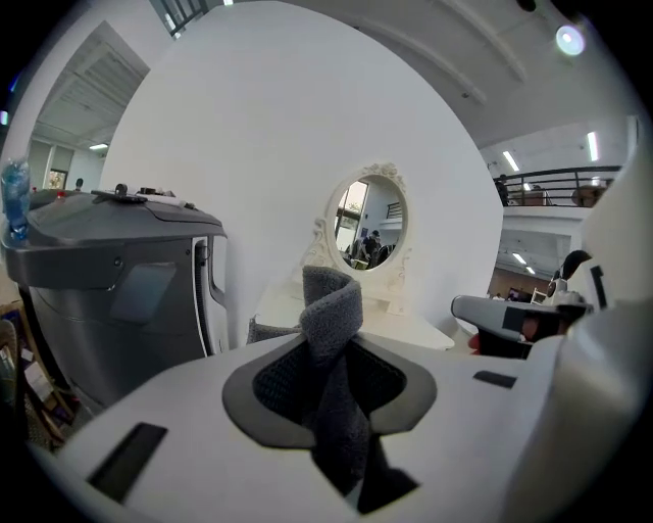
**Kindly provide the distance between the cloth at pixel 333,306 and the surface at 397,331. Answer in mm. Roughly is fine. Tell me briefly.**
Somewhere around 772 mm.

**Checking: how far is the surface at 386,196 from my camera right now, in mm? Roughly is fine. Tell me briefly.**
I'd estimate 884 mm.

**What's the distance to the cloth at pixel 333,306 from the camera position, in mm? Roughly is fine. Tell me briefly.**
It's roughly 86 mm from the lens.

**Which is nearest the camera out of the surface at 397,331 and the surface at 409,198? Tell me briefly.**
The surface at 397,331 sits closer.

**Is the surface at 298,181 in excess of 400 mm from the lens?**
Yes.

